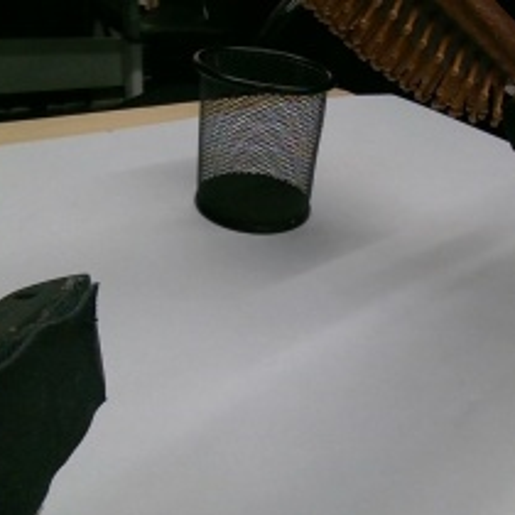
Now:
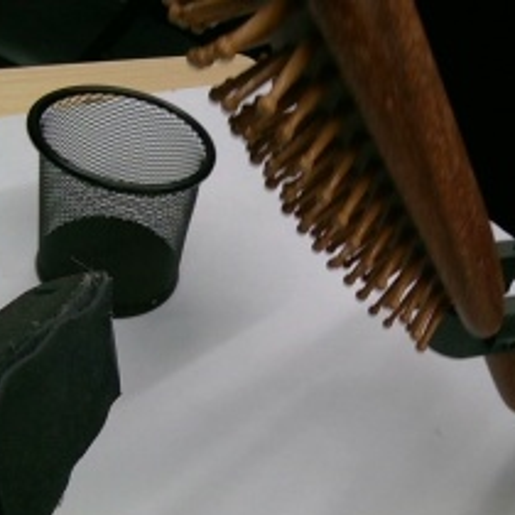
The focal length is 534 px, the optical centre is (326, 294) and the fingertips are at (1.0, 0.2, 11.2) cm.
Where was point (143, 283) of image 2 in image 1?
[283, 208]
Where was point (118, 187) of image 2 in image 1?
[266, 87]
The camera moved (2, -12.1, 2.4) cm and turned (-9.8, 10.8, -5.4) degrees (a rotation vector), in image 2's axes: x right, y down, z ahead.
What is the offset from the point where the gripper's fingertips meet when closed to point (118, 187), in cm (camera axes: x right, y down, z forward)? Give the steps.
Same point in image 1: (266, 87)
Lens distortion: small
Without the rotation = (266, 87) rotated by (9.8, -10.8, 5.4) degrees = (178, -48)
Shift in y = -48 − 187 = -235 px
Pixels from centre = -48 − 294 = -342 px
Depth = (focal length × move down − pixels from centre × move ahead) ÷ shift = (534 × (-12.1) − (-342) × 2.4) ÷ (-235) = (-6461.4 − (-820.8)) ÷ (-235) = -5640.6 ÷ (-235) = 24.0 cm
Right of the camera = (x − centre x) × depth ÷ focal length = (118 − 326) × 24.0 ÷ 534 = -9.3 cm
Down from the camera = (y − centre y) × depth ÷ focal length = (187 − 294) × 24.0 ÷ 534 = -4.8 cm
From the fingertips = (right, down, depth) − fingertips = (-9.3, -4.8, 24.0) − (1.0, 0.2, 11.2) = (-10.3, -5.0, 12.8) cm
Between the fingers? no
